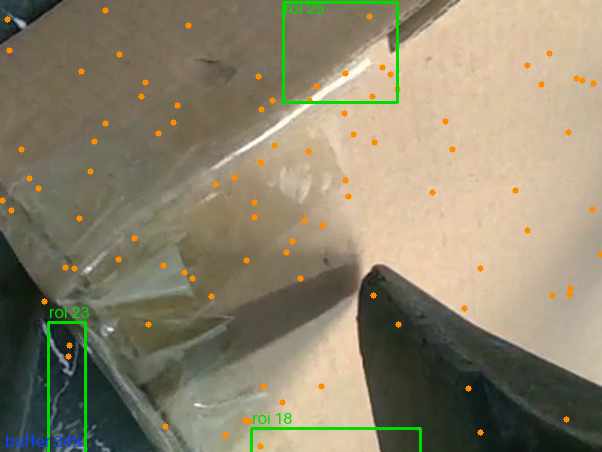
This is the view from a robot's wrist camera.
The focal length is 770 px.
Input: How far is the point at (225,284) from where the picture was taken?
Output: 0.124 m.
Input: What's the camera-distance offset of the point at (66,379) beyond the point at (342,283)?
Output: 0.056 m.
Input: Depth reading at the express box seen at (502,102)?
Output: 0.157 m.
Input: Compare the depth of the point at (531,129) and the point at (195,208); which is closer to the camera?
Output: The point at (195,208).
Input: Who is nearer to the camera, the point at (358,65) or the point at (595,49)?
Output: The point at (358,65).
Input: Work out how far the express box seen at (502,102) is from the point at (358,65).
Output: 0.048 m.
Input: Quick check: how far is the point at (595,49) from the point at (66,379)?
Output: 0.153 m.
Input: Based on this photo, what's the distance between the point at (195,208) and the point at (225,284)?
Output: 0.018 m.
